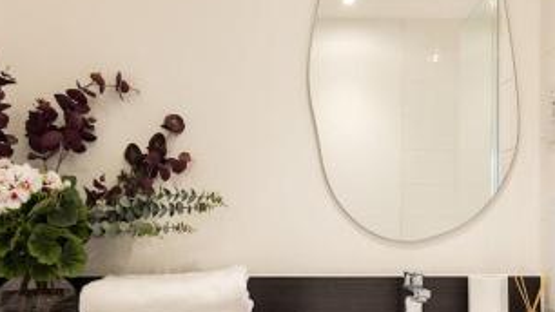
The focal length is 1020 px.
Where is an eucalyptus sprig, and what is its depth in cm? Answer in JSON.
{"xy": [151, 213], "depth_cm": 237.3}
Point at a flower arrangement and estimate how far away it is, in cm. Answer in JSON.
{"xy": [38, 193], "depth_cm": 215.3}
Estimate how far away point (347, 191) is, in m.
2.444
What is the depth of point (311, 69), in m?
2.436
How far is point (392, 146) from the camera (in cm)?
243.8
